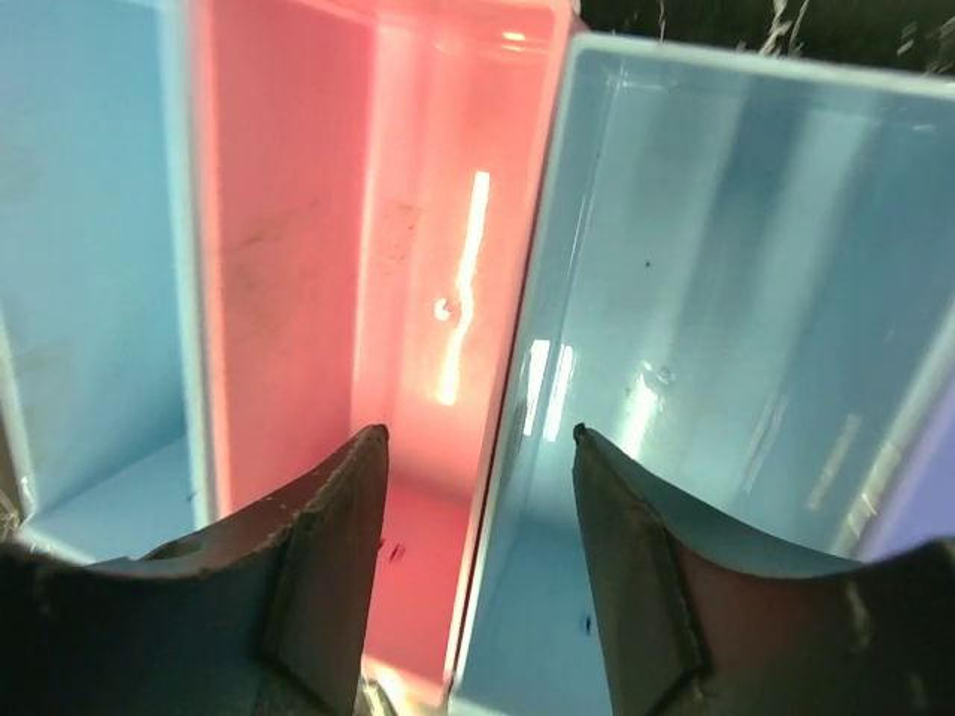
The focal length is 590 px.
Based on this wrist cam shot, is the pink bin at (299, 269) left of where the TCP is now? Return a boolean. true
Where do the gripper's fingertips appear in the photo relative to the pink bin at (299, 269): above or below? The gripper's fingertips appear below the pink bin at (299, 269) in the photo.
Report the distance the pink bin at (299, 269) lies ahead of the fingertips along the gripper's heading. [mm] 39 millimetres from the fingertips.
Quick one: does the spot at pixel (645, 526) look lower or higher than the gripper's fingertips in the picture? In the picture, the spot at pixel (645, 526) appears lower than the gripper's fingertips.
